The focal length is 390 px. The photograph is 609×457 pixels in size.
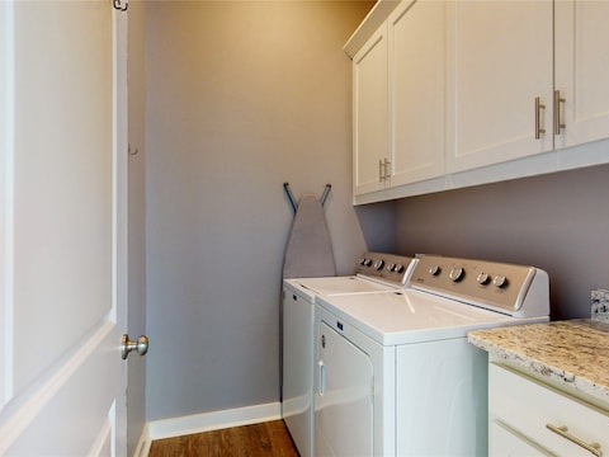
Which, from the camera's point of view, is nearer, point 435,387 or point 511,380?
point 511,380

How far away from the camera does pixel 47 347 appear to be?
1.69ft

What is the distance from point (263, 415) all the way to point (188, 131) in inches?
71.5

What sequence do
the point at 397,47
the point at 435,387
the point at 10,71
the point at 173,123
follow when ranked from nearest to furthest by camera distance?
the point at 10,71
the point at 435,387
the point at 397,47
the point at 173,123

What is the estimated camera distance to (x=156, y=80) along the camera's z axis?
236cm

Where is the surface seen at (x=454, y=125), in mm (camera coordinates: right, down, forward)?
(596, -409, 1478)

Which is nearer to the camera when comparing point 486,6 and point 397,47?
point 486,6

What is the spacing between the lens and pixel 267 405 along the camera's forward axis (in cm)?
249

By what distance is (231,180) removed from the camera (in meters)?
2.47

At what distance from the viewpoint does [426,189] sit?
1726 mm

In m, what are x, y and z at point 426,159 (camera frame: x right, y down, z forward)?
(0.55, -0.31, 1.68)

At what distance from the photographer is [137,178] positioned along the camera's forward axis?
207 cm

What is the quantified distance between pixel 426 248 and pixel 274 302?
1.02 m

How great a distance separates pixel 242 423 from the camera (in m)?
2.45

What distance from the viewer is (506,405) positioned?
3.17 feet

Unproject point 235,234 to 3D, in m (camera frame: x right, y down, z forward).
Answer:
(-0.42, 0.04, 2.47)

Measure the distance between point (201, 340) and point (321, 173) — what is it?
1292mm

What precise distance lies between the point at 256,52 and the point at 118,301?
2.05m

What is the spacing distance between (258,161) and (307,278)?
31.7 inches

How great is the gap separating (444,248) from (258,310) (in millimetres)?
1217

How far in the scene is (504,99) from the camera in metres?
1.22

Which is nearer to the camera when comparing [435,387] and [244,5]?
[435,387]

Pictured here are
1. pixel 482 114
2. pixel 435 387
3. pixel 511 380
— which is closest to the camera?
pixel 511 380
